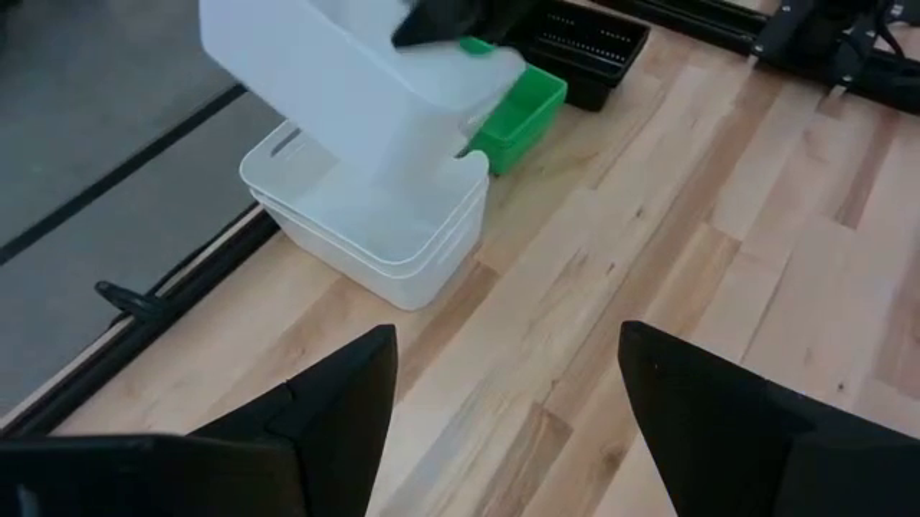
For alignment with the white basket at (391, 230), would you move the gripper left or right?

Left.

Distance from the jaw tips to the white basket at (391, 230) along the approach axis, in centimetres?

38.2 cm.

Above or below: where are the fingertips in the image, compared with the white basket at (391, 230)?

Below.

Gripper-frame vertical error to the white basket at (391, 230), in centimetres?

8.1 cm down.

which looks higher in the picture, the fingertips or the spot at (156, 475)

The fingertips.

